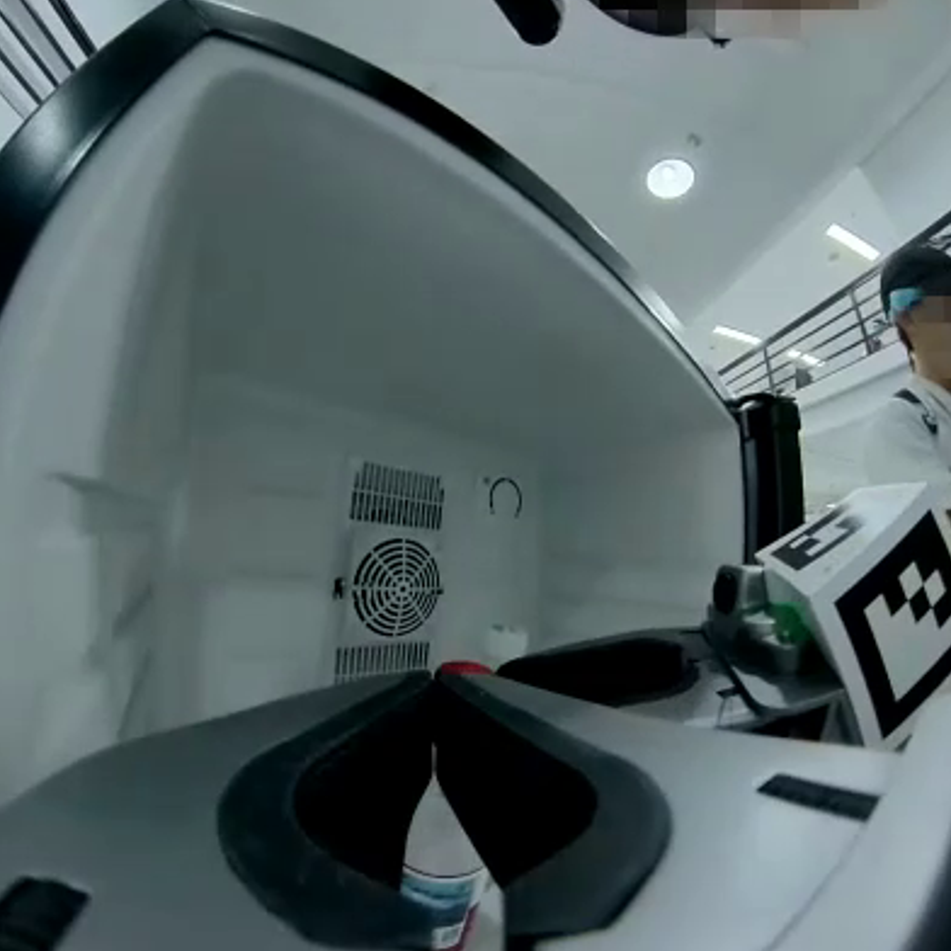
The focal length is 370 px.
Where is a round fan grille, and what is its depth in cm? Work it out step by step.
Location: (399, 590)
Opposite edges: (396, 539), (396, 636)
Size in pixels = 636 - 539 = 97 px
Real size ≈ 7.6 cm
Distance = focal length · real size / size in pixels = 370 · 7.6 / 97 = 29.0 cm
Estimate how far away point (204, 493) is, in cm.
20.8
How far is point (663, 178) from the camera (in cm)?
272.1
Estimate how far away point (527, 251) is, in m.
0.111
